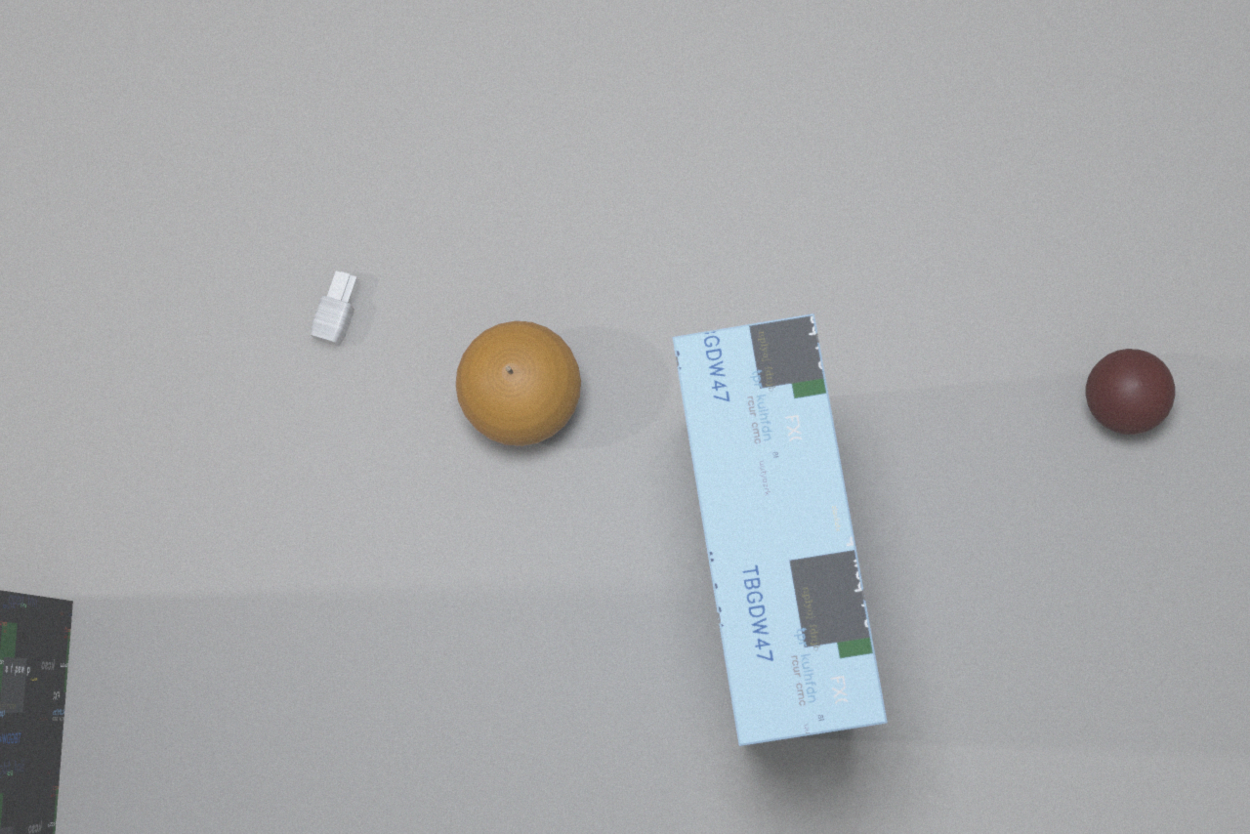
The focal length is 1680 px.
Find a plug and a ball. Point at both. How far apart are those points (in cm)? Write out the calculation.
Plug: at (335, 310), depth ≈ 87.5 cm
Ball: at (1130, 392), depth ≈ 81.3 cm
Offset in the image plane ≈ 39.8 cm
Depth offset = 87.5 - 81.3 = 6.2 cm
Straight-line distance = √(offset in the image plane² + depth offset²) = √(39.8² + 6.2²) = 40.3 cm
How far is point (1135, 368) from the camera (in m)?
0.81
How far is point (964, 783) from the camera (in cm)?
82.8
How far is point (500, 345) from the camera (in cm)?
82.4
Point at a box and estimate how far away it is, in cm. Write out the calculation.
Pixel: (778, 531)
Edges: (746, 325), (813, 734)
Size in pixels = √((813 - 746)² + (734 - 325)²) = 414 px
Actual size ≈ 16.3 cm
Distance from the camera = focal length × actual size / size in pixels = 1680 × 16.3 / 414 = 66.1 cm
